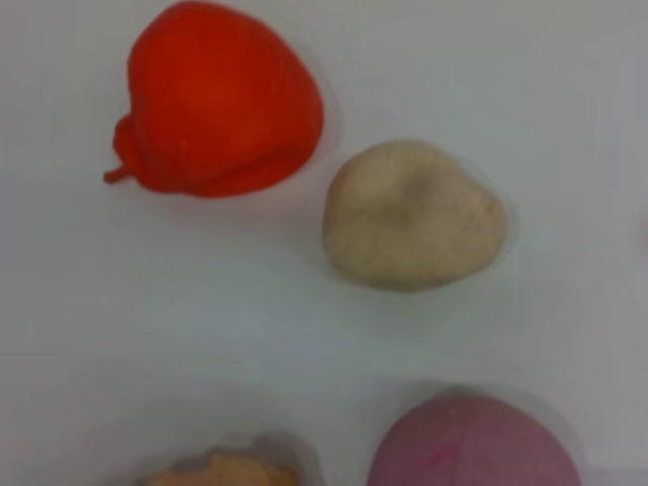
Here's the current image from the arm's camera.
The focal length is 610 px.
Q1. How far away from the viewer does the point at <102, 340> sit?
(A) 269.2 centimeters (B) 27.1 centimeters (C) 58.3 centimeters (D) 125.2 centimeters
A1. B

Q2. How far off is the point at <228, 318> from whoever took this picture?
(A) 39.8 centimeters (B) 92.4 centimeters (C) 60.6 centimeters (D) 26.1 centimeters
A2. D

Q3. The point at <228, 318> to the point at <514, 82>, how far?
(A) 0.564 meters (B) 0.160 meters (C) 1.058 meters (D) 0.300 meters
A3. B

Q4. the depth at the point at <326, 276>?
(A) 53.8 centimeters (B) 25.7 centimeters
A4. B

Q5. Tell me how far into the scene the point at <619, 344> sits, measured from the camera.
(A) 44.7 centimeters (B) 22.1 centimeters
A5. B

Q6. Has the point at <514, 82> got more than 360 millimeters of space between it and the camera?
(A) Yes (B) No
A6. B

